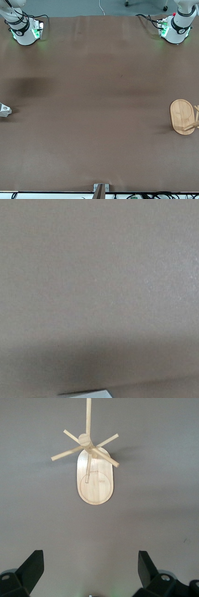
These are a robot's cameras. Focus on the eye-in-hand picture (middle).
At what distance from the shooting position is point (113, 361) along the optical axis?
0.222 meters

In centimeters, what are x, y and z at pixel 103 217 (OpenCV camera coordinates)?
(0.3, -4.9, 22.6)

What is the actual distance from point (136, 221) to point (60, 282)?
5.9cm

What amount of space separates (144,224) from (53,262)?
0.061 meters

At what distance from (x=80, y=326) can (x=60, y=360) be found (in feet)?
0.082

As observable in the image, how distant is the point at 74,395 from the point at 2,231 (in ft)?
0.361

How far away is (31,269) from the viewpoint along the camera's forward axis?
9.23 inches

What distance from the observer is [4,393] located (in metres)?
0.235

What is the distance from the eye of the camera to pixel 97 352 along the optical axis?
0.735 feet

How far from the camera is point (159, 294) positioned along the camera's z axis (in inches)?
8.54

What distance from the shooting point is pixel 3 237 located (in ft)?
0.783

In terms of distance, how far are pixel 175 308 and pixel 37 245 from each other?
9.3cm

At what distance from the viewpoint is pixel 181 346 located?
21.3 cm

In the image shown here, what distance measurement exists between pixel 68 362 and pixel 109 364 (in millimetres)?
26

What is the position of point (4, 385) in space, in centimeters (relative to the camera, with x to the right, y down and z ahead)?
(-5.8, 5.5, 23.5)

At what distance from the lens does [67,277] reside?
0.230 m

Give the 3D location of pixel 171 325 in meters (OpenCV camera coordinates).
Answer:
(0.044, 0.016, 0.215)

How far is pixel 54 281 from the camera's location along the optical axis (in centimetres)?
23.1
